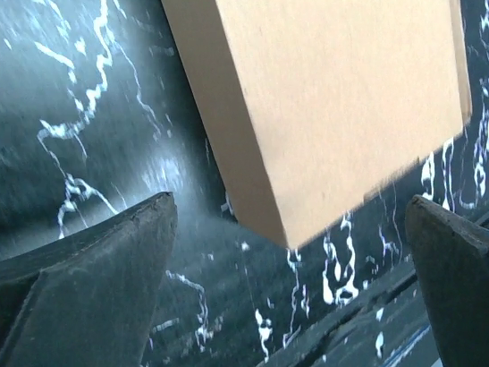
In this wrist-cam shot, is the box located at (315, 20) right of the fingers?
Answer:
yes
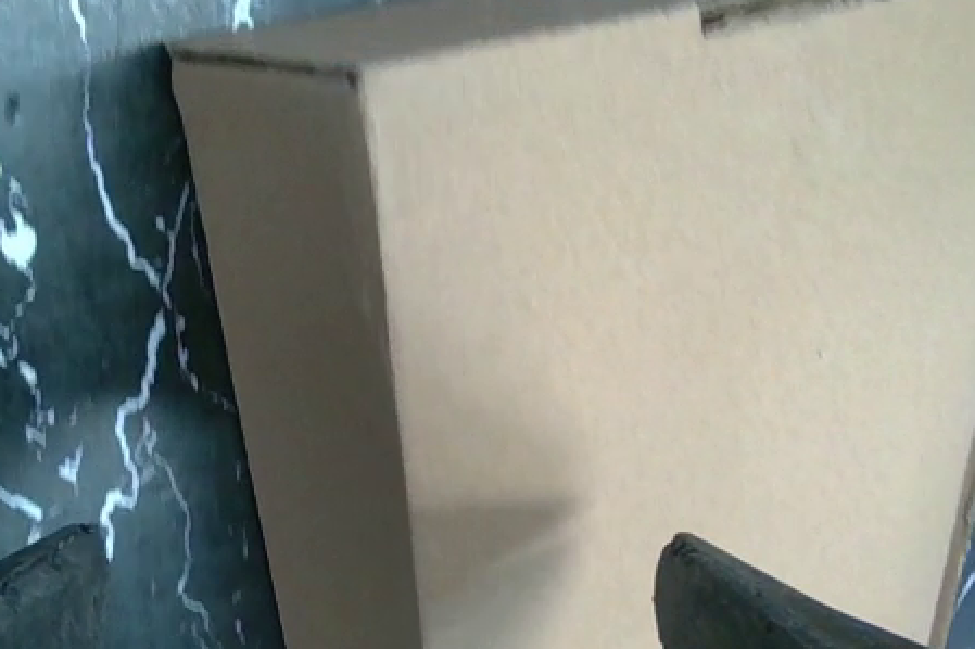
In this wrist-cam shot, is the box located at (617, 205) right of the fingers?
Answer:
yes
